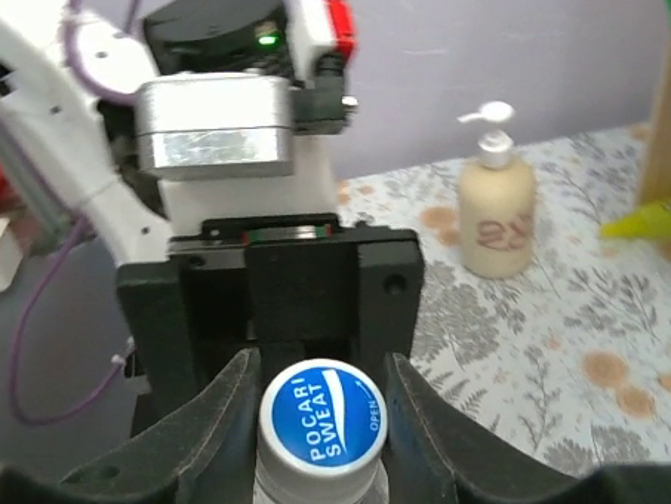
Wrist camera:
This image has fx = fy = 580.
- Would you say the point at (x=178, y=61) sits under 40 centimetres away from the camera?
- yep
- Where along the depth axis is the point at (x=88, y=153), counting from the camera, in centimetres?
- It's roughly 48.1 centimetres from the lens.
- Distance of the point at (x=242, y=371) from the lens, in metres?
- It's about 0.123 metres away.
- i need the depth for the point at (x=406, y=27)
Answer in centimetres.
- The point at (x=406, y=27) sits about 73.4 centimetres away.
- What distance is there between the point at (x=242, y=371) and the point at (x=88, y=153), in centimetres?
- approx 41.6 centimetres
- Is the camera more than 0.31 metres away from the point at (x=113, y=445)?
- yep
